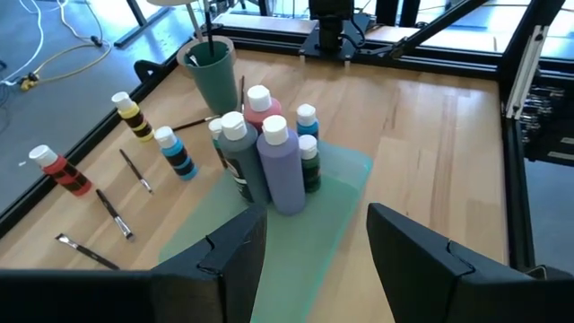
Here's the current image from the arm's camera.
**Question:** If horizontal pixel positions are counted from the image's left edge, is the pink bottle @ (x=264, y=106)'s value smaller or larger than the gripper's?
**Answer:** Smaller.

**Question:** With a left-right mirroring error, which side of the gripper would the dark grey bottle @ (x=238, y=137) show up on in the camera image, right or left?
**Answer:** Right.

